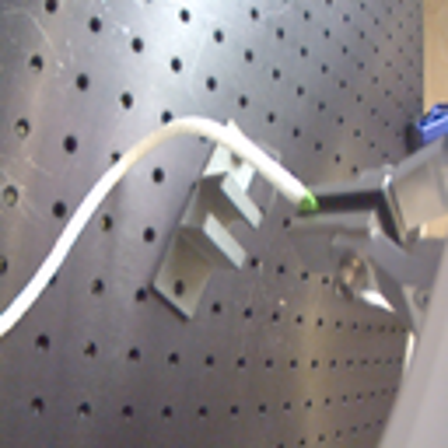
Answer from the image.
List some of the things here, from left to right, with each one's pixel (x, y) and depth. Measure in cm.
metal bracket: [201, 243]; 19.3 cm
blue plastic object: [435, 124]; 34.8 cm

